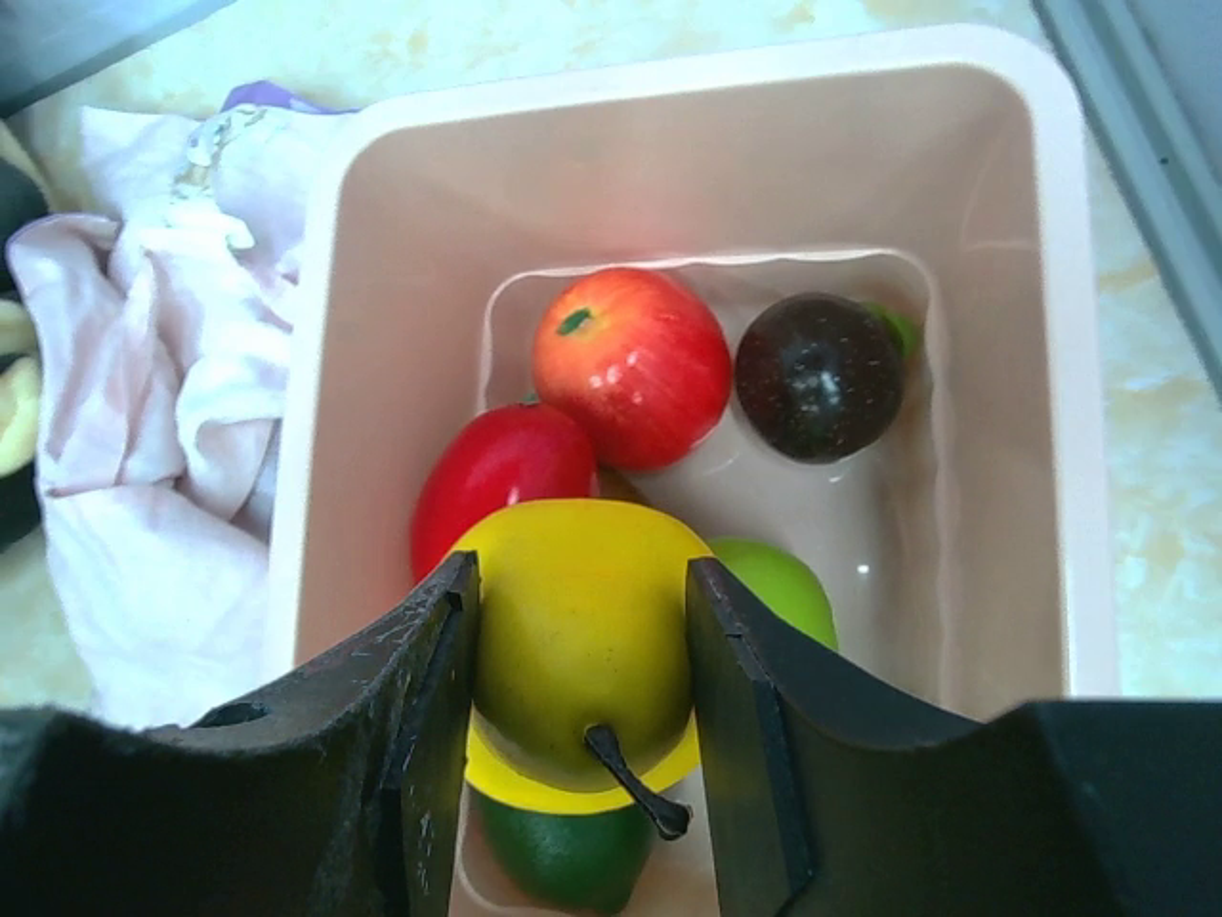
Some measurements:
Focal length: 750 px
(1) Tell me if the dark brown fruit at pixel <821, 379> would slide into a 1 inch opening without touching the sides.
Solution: No
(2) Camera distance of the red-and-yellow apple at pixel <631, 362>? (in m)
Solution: 0.267
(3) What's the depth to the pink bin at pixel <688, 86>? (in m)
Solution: 0.206
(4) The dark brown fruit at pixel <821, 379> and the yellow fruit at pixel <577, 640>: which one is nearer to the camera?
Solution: yellow fruit
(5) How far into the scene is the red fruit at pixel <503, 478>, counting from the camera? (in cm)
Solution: 23.9
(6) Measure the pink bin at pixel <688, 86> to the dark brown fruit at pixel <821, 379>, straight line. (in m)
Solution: 0.107
